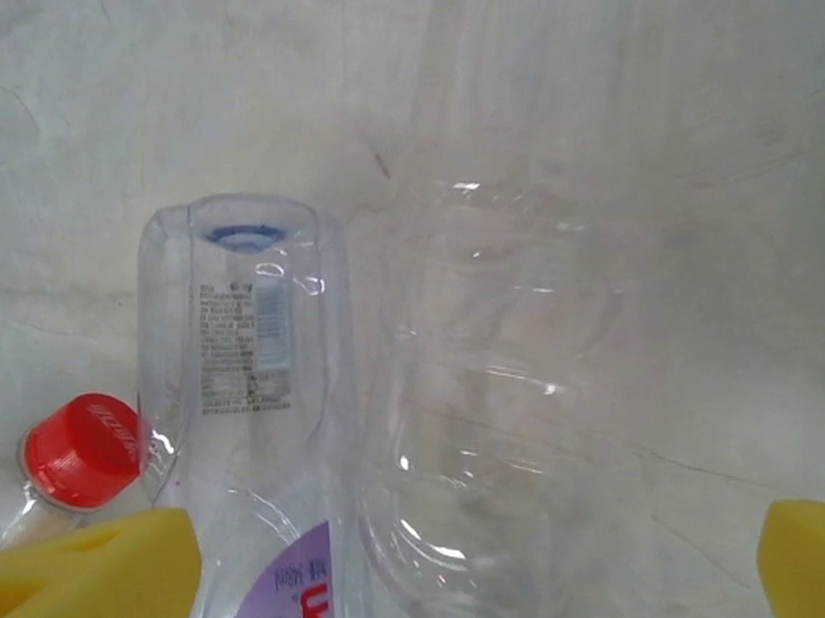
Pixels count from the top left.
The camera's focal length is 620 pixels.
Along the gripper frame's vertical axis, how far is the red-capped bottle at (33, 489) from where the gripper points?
down by 53 mm
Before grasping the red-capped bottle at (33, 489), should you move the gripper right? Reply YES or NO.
NO
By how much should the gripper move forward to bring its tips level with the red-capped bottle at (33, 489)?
66 mm
